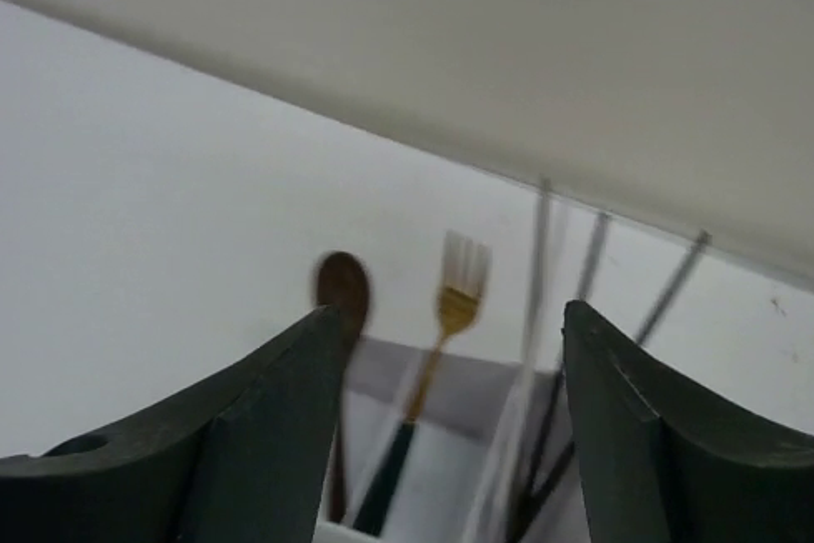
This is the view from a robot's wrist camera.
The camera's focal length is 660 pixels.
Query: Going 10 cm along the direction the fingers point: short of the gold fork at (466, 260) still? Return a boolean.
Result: true
